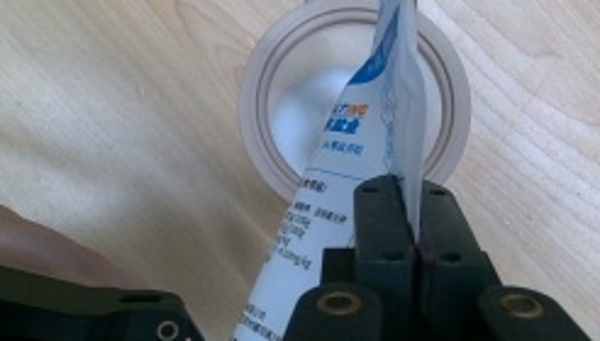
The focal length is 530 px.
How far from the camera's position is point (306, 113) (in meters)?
0.188

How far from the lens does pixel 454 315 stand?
0.254 ft

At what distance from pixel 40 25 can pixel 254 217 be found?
14.5 centimetres

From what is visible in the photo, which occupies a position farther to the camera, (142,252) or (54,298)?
(142,252)

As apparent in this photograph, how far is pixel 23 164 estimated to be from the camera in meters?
0.279

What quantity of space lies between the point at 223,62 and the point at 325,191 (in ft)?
0.508

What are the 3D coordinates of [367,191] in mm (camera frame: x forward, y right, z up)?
(115, 15, -5)

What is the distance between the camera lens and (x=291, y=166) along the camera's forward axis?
182 mm

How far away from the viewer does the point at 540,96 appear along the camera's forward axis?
268mm

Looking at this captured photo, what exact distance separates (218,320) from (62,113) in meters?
0.130

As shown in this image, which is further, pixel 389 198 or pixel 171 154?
pixel 171 154

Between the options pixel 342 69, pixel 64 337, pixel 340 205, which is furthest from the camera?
pixel 342 69

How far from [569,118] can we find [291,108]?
0.165 meters

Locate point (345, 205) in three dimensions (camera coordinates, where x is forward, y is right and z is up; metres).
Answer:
(0.135, 0.012, -0.009)

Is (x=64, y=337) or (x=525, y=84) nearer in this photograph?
(x=64, y=337)

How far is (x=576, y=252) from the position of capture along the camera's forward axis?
10.27 inches

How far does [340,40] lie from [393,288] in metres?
0.126

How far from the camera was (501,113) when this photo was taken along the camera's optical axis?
0.882 ft

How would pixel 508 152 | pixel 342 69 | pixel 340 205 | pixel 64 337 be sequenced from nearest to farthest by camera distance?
pixel 64 337
pixel 340 205
pixel 342 69
pixel 508 152

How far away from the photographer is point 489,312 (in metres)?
0.069

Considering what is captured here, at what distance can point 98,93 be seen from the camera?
28.1cm

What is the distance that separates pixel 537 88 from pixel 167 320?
0.230 metres

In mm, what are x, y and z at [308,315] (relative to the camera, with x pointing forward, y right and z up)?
(70, 1, -19)
